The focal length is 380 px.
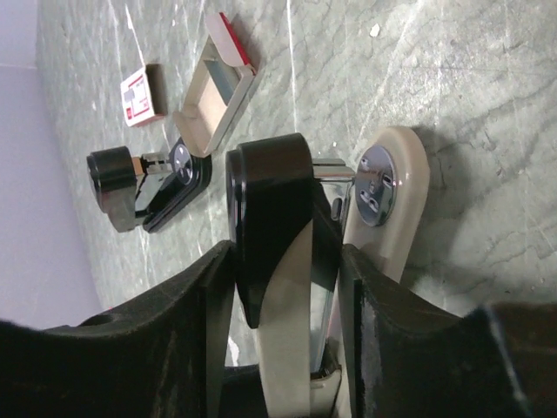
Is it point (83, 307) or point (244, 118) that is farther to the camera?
point (83, 307)

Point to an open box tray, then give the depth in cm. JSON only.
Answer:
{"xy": [216, 87], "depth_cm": 23.0}

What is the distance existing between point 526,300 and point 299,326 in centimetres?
7.4

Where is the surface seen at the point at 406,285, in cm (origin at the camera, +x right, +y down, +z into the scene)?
(5.1, 3.0, 14.7)

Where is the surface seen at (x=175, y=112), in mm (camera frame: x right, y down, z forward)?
(-68, -64, 255)

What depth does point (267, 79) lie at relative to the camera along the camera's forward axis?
0.194 meters

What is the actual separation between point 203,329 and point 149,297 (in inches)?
0.65

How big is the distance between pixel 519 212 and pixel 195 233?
0.783ft

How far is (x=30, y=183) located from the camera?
0.729m

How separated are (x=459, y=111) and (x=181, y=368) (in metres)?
0.109

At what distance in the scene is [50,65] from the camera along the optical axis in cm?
64.9

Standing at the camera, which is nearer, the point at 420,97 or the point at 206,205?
the point at 420,97

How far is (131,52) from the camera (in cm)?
34.0

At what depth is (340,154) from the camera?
163 millimetres

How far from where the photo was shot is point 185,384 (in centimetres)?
8.7

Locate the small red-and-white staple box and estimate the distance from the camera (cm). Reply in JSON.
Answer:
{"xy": [137, 95], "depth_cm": 31.7}

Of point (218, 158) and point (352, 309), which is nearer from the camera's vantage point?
point (352, 309)

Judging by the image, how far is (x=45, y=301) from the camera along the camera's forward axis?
0.683m

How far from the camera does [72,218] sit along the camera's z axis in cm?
74.6
